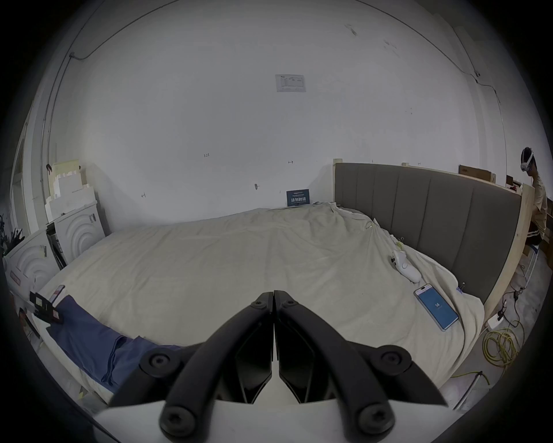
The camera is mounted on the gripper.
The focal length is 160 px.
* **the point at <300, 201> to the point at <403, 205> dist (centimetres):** 81
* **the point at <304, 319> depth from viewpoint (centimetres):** 7
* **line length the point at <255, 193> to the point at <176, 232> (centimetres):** 62
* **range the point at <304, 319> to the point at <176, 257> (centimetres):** 71
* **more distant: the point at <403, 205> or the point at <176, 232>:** point at <176, 232>
